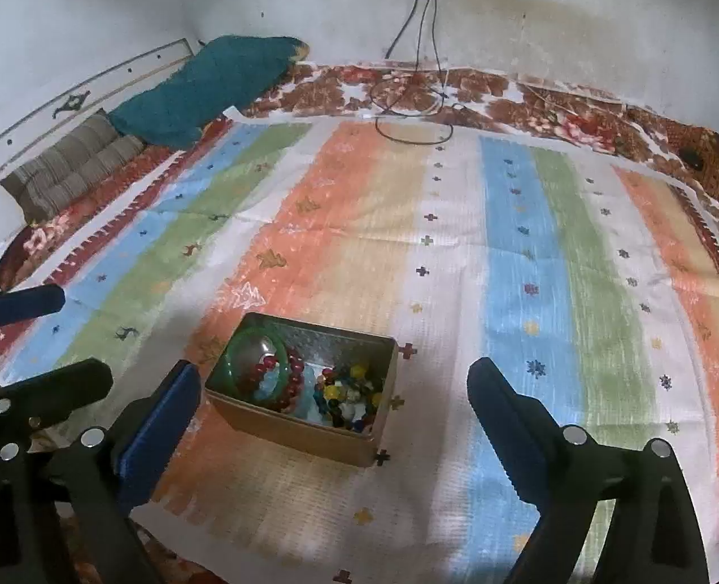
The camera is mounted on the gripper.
**camera to pixel x=382, y=258 distance pls
In inches, please. Just the number.**
17.4

**Which of pixel x=257, y=227 and pixel x=295, y=373 is at the greater distance from the camera?**
pixel x=257, y=227

**Work out whether pixel x=367, y=357 or pixel x=360, y=153 is the more distant one.**
pixel x=360, y=153

**Which is farther from the spot the photo was taken from, pixel x=291, y=198 or pixel x=186, y=251?**
pixel x=291, y=198

**Can you measure pixel x=382, y=258 to pixel x=291, y=198? In inches, please. Just the number.**
7.9

**Give an estimate of the distance between pixel x=257, y=227 and pixel x=360, y=153. In inches, please. Just the number.**
10.7

**Distance from pixel x=186, y=251 to pixel x=367, y=357? In inches, please. Just the number.**
12.8

